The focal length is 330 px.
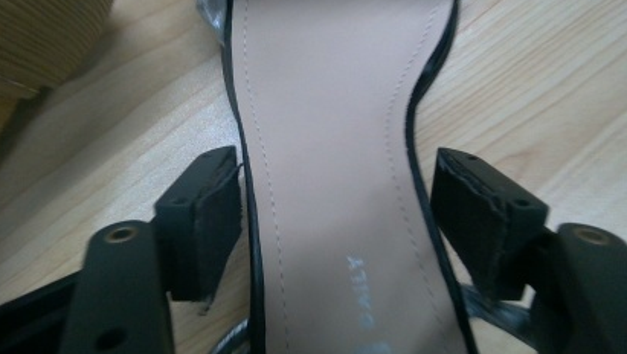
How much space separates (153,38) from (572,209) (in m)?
0.174

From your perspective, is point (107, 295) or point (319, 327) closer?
point (107, 295)

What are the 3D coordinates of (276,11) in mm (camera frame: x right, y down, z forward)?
(-12, -55, 110)

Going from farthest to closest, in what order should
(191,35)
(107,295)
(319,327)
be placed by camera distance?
(191,35) > (319,327) > (107,295)

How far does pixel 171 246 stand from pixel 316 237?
0.109 ft

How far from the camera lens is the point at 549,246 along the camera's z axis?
0.070 m

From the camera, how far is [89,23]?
91mm

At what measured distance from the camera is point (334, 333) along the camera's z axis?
7.5cm

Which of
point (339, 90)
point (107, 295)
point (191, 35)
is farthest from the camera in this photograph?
point (191, 35)

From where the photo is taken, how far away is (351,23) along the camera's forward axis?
0.111m

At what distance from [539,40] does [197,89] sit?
137 mm

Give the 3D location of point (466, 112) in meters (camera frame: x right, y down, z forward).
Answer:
(0.059, -0.025, 0.128)

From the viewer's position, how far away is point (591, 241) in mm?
66

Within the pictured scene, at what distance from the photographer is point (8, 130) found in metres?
0.117

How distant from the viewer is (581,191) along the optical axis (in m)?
0.128

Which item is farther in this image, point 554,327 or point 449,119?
point 449,119

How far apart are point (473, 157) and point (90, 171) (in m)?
0.128

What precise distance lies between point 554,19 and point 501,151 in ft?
0.202

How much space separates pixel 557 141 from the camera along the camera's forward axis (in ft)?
0.424

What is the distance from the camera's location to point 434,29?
0.370 feet

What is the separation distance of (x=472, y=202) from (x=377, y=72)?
0.050 meters

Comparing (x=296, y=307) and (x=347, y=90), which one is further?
(x=347, y=90)

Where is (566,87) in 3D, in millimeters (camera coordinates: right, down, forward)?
(102, -36, 132)
